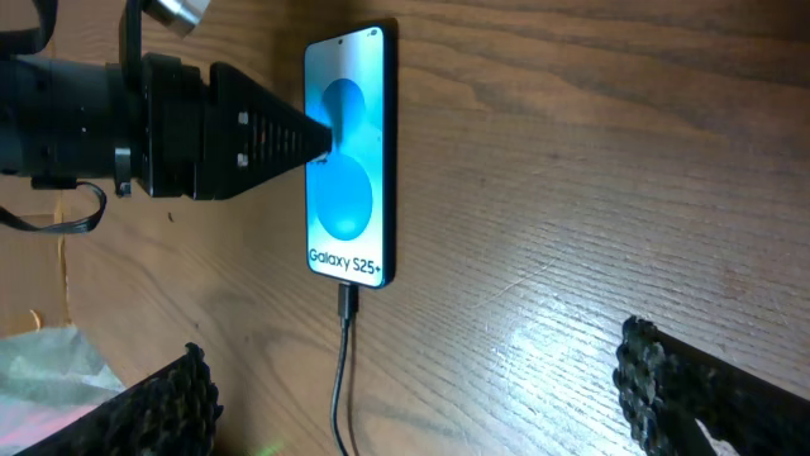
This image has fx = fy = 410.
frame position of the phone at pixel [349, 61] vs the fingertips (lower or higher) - higher
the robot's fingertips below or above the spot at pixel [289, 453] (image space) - above
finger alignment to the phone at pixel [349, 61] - left by 33 millimeters, up by 59 millimeters
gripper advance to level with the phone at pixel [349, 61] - 199 millimeters
